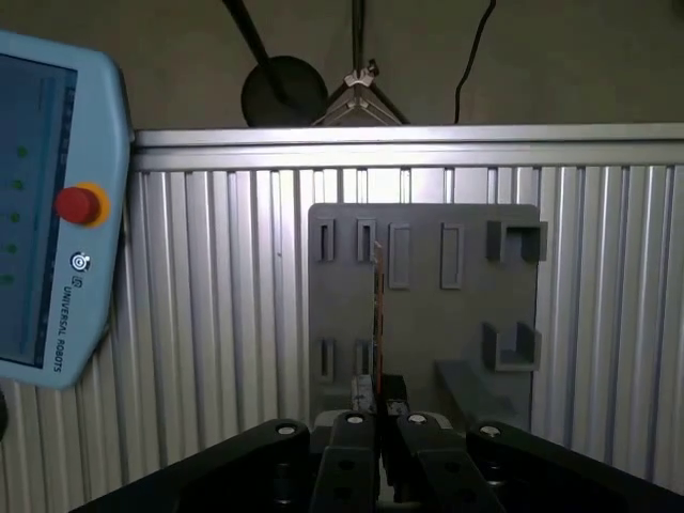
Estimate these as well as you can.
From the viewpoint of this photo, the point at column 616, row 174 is 37.5cm away.
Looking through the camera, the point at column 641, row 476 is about 40.4cm away.
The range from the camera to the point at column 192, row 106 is 123.1cm.
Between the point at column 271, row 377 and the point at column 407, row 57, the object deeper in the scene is the point at column 407, row 57.
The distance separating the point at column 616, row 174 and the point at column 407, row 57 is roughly 95.8cm.
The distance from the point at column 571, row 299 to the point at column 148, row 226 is 40.0cm.
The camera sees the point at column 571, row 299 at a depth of 39.0cm.
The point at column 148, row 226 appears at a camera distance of 39.2cm.
